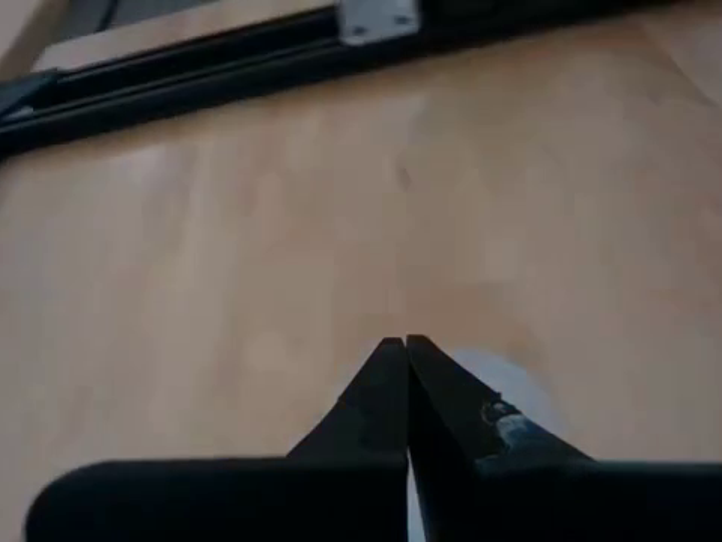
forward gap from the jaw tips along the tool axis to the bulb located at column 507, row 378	69 mm
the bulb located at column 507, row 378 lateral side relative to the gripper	Right
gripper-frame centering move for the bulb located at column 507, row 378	Right by 47 mm, then down by 48 mm
